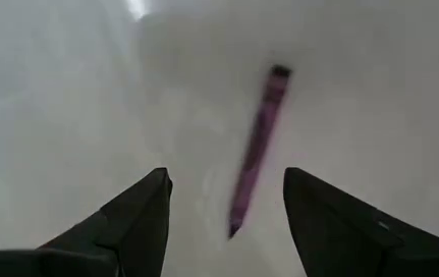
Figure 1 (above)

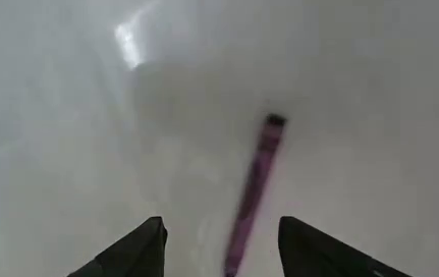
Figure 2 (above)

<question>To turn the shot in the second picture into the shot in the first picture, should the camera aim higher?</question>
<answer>no</answer>
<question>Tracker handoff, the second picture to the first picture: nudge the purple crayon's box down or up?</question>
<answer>up</answer>
